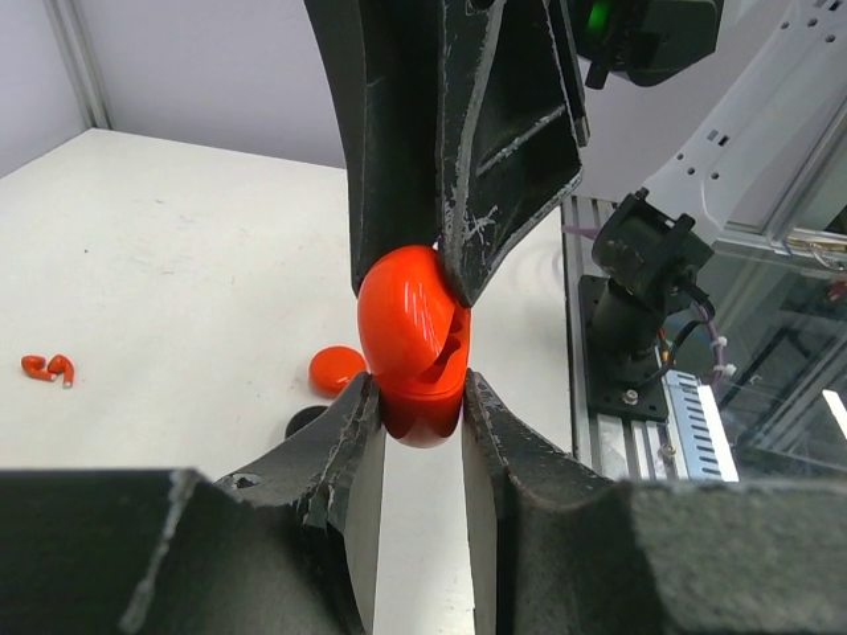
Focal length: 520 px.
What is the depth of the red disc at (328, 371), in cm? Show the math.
True span ≈ 4.7 cm
Edge pixels: (312, 386), (354, 349)
Span in pixels = √((354 − 312)² + (386 − 349)²) = 56 px
Depth = focal length × true span ÷ span in pixels = 520 × 4.7 ÷ 56 = 43.6 cm
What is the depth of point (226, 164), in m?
0.721
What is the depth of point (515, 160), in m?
0.162
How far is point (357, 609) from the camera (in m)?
0.090
